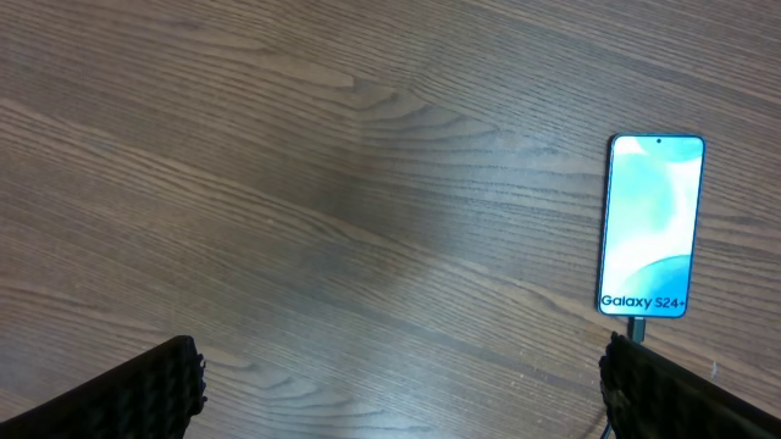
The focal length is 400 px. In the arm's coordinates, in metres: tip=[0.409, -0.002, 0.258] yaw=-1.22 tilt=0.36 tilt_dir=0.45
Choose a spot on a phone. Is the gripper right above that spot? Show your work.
Phone: at (657, 160)
Spot straight below the gripper: (400, 230)
Gap right in the picture ≈ 0.214 m
Gap up in the picture ≈ 0.063 m
Picture right, in the arm's axes = (cos(yaw), sin(yaw)) = (cos(-1.22), sin(-1.22)) = (0.344, -0.939)
Picture up, in the arm's axes = (-sin(yaw), cos(yaw)) = (0.939, 0.344)
Move = gap right * picture right + gap up * picture up = 0.214 * (0.344, -0.939) + 0.063 * (0.939, 0.344) = (0.133, -0.179) m
Goal = tip + move = (0.409, -0.002) + (0.133, -0.179) = (0.542, -0.181) m
Length of the move = sqrt(0.133^2 + (-0.179)^2) = 0.223 m
Lined up (within 0.02 m)? 0.223 >= 0.02, so no
